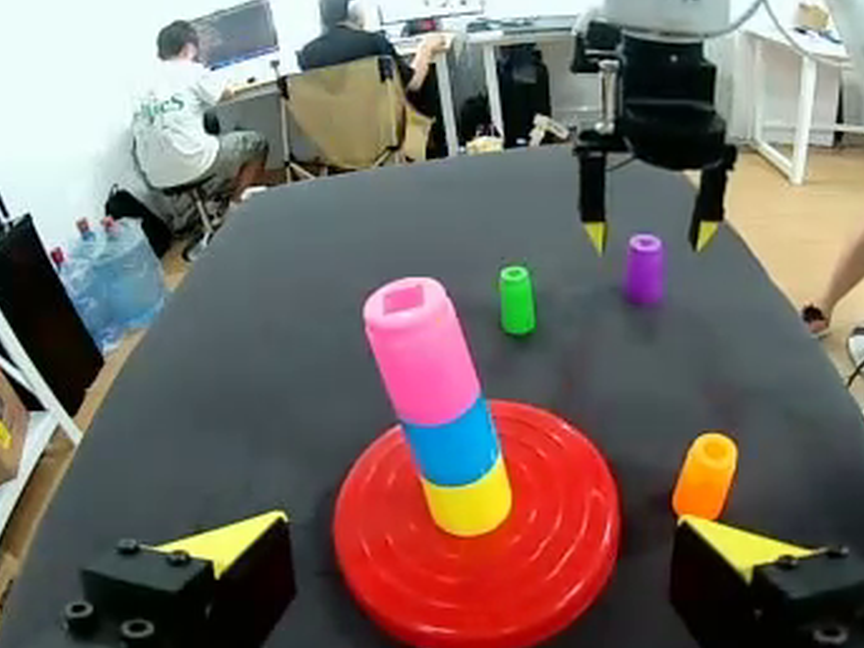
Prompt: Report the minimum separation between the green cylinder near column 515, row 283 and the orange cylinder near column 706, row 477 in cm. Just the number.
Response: 19.5

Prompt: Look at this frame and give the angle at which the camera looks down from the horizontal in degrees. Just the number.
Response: 36

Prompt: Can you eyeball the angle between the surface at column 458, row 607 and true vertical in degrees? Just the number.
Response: 86

